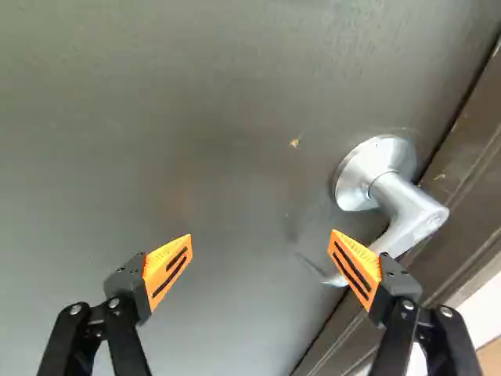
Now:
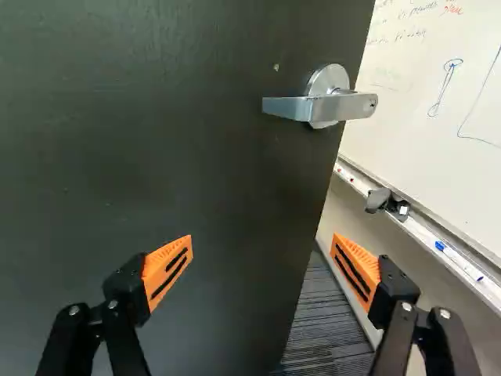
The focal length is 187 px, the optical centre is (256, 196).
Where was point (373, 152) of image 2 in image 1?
hidden
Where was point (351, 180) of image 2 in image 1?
hidden
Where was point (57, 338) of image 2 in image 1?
on the gripper
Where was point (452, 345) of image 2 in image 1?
on the gripper
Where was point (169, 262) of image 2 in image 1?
on the gripper
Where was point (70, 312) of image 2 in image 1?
on the gripper
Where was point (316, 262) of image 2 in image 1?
hidden
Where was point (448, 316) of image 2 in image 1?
on the gripper
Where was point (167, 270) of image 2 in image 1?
on the gripper
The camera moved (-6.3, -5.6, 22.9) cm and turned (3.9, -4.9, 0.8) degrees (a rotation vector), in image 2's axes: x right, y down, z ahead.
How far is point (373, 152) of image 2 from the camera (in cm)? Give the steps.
In image 1: hidden, so can't triangulate
Depth ~ 77.4 cm
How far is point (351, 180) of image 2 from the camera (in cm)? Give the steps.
In image 1: hidden, so can't triangulate
Depth ~ 85.5 cm
